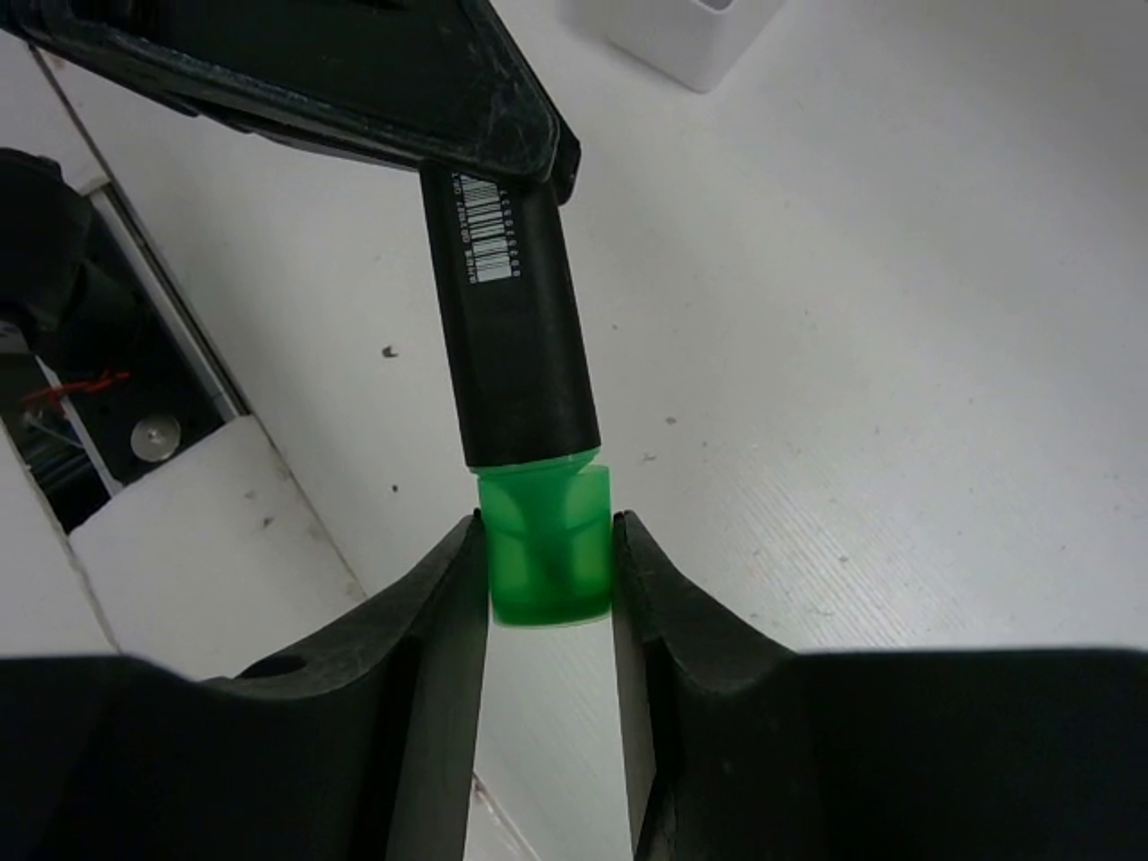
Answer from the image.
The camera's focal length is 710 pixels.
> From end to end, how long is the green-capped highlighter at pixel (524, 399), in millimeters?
That's around 82 millimeters.
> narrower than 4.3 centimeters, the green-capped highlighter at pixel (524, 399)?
yes
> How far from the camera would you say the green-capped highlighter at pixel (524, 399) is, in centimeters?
12.7 centimeters or so.
